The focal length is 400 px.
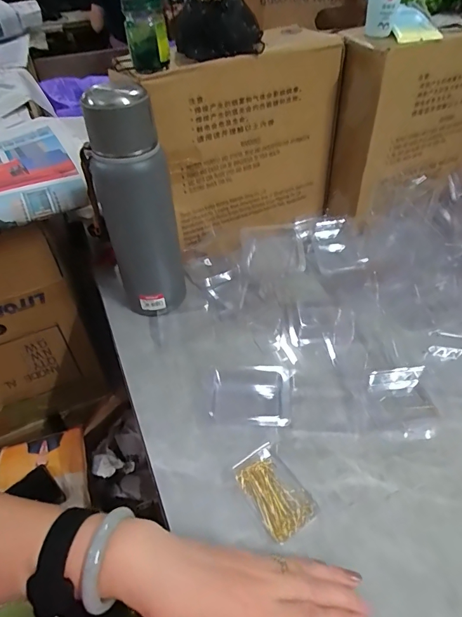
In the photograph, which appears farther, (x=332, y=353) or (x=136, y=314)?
(x=136, y=314)

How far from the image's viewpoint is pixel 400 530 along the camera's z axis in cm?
35.2

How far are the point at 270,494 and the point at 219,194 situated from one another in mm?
394

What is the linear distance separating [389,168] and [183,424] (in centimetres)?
47.6

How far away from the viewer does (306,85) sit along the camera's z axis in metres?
0.525

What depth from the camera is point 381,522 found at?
0.356m

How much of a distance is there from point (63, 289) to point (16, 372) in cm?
19.1

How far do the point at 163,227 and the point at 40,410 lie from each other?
51.4 cm

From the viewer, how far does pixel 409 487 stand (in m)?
0.381

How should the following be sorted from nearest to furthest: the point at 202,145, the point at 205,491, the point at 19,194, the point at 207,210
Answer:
the point at 205,491 < the point at 19,194 < the point at 202,145 < the point at 207,210

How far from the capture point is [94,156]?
41.8 centimetres

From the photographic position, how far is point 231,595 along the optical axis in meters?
0.279

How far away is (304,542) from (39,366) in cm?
56.2

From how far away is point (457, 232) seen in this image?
57.8 cm

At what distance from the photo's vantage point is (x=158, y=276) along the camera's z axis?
550mm

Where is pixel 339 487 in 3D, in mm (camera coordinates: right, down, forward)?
(102, 167, 379)

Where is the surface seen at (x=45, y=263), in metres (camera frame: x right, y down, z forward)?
(-0.278, -0.067, 0.603)

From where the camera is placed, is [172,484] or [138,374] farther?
[138,374]

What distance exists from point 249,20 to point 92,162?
25.8 centimetres

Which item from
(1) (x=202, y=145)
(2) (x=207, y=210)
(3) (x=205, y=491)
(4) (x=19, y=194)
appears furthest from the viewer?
(2) (x=207, y=210)

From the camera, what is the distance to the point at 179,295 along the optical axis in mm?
580

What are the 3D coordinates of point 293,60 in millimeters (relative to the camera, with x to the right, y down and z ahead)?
(77, -307, 492)

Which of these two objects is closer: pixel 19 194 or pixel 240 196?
pixel 19 194
